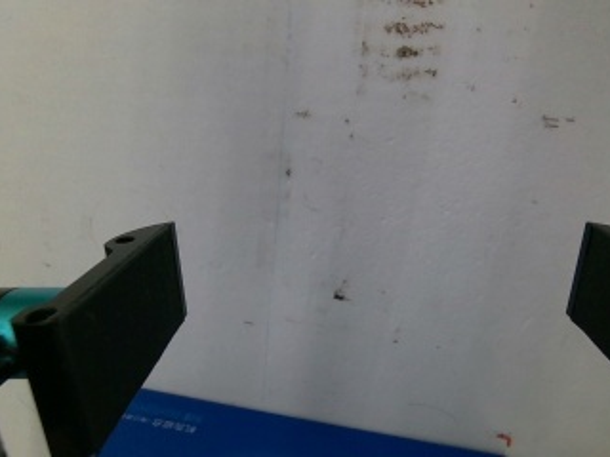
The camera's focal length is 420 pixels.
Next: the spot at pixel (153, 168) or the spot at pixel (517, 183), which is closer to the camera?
The spot at pixel (517, 183)

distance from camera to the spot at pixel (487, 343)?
9.0 in

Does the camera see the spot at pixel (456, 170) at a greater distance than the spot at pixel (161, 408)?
No

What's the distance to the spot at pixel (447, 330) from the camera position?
9.1 in

